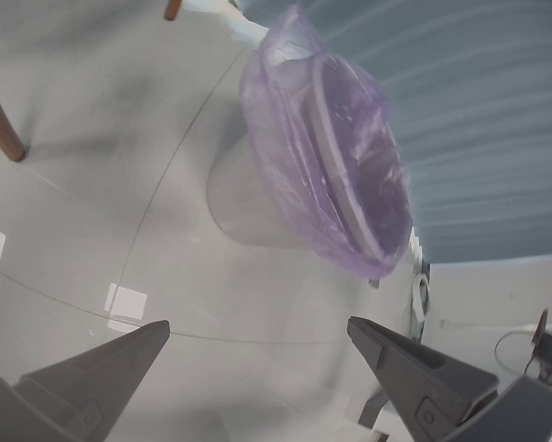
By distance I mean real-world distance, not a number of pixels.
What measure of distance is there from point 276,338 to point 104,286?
33.4 centimetres

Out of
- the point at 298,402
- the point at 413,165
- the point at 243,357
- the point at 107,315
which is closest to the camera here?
the point at 107,315

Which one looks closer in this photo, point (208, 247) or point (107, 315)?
point (107, 315)

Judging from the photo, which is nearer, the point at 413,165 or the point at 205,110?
the point at 205,110

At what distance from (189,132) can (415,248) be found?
1.80 metres

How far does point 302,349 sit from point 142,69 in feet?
2.24

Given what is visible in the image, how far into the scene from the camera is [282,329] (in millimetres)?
379

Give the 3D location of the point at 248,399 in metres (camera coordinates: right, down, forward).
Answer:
(-0.047, 0.364, 0.297)

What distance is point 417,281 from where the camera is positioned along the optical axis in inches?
52.24

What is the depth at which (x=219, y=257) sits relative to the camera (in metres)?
0.31

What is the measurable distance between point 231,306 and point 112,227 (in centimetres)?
22.8

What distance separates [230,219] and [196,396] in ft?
1.02

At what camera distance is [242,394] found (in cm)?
29.2

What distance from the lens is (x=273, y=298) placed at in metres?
0.38

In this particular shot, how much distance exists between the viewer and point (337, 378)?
0.51m

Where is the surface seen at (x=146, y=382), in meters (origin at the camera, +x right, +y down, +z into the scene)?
(-0.194, 0.250, 0.196)

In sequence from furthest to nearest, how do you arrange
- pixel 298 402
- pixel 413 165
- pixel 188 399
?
pixel 413 165 → pixel 298 402 → pixel 188 399

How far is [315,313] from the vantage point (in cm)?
45.9

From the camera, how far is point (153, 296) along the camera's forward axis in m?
0.23

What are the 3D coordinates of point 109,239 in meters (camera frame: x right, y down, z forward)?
(-0.219, 0.023, 0.198)

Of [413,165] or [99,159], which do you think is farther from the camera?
[413,165]

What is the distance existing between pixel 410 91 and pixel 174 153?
28.27 inches

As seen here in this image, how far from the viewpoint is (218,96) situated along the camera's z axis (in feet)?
1.15
